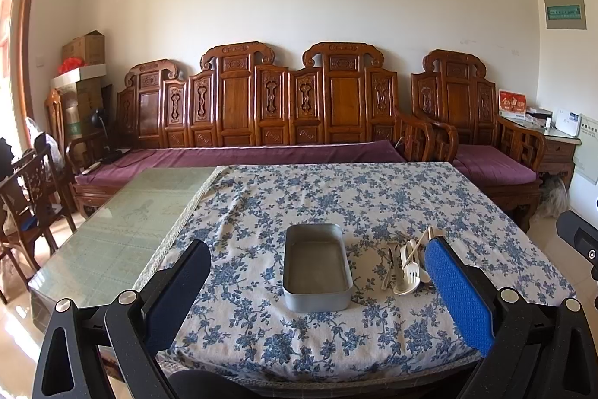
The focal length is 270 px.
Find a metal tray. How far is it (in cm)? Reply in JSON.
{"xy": [317, 280], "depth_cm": 50.1}
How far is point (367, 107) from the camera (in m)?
1.660
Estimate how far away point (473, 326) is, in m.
0.068
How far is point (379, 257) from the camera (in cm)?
56.0
